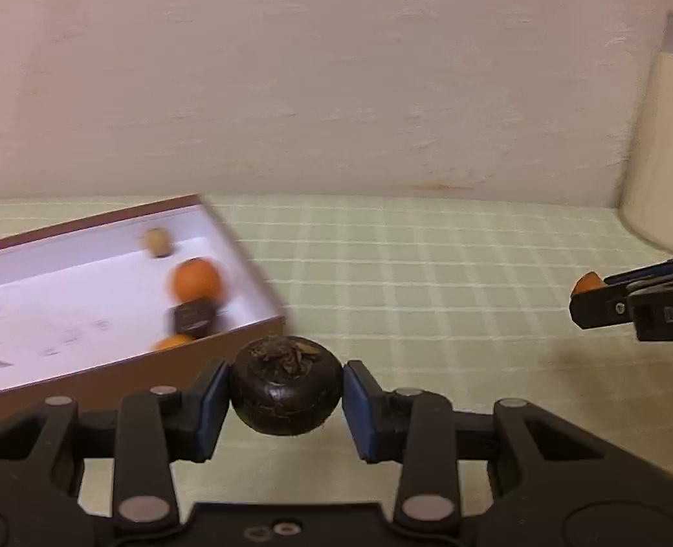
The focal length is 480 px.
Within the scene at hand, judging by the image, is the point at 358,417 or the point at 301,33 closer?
the point at 358,417

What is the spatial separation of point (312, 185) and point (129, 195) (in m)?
0.231

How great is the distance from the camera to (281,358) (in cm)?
14.5

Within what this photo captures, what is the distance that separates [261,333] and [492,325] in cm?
17.9

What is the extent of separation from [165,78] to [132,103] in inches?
2.06

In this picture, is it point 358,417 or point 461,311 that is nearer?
point 358,417

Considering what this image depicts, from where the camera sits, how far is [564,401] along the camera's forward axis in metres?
0.283

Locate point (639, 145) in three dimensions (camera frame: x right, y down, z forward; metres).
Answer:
(0.360, -0.144, 0.473)

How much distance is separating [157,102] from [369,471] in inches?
18.12

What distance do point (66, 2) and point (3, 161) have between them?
237 millimetres

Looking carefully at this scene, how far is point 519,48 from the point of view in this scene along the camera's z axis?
477 mm

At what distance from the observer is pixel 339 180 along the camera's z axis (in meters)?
0.560

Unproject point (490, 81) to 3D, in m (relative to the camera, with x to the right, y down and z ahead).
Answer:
(0.179, -0.215, 0.499)

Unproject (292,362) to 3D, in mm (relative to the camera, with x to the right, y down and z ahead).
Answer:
(-13, 27, 143)

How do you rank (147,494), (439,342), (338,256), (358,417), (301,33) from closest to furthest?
(147,494), (358,417), (439,342), (338,256), (301,33)

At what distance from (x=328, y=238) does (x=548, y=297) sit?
212 millimetres

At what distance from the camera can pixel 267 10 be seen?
45.9 cm

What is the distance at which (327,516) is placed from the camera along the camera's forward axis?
62mm

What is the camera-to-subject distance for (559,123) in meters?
0.521

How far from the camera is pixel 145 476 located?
0.223ft

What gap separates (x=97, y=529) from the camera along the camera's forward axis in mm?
54

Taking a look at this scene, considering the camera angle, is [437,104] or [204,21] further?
[437,104]

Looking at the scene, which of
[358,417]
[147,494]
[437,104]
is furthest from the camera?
[437,104]
